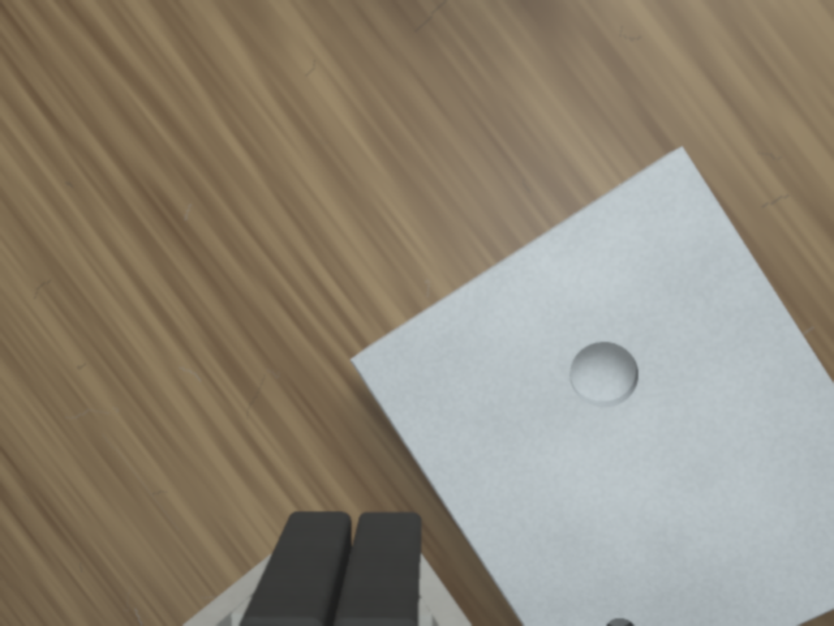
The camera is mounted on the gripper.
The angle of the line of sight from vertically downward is 13°.
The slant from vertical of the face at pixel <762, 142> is 90°.
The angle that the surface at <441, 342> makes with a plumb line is 90°.
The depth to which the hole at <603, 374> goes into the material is 4 millimetres.
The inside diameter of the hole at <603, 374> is 10 millimetres.
